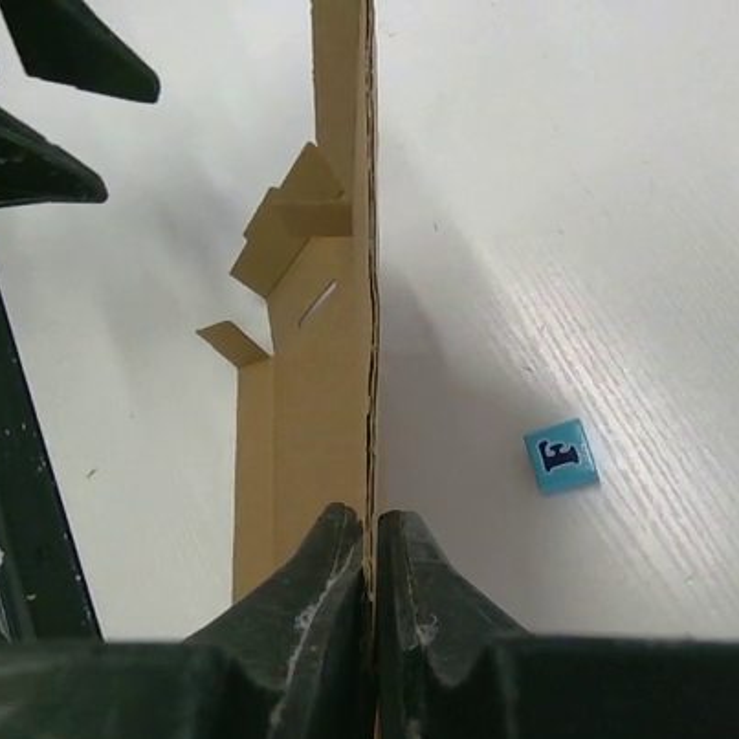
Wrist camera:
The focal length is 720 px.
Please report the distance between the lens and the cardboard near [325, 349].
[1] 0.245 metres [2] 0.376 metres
2
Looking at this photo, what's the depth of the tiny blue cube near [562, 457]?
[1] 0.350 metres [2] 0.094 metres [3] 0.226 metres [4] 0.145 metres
1
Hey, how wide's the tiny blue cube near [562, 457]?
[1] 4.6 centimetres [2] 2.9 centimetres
2
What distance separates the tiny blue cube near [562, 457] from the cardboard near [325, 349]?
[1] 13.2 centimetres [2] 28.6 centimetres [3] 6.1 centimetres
1
